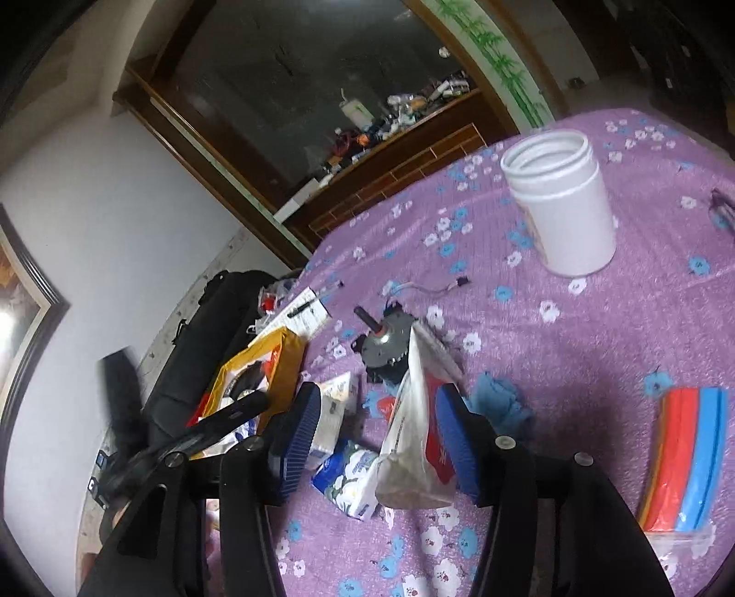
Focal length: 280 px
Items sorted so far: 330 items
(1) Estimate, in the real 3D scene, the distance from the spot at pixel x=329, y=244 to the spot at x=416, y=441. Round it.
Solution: approx. 65 centimeters
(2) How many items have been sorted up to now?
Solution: So far, 330 items have been sorted.
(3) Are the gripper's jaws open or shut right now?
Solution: They are open.
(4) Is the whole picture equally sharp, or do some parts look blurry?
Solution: Some parts are blurry, especially the dark object at the left edge.
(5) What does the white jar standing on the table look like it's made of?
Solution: It looks like it's made of plastic.
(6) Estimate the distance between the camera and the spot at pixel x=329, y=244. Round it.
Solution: approx. 73 centimeters
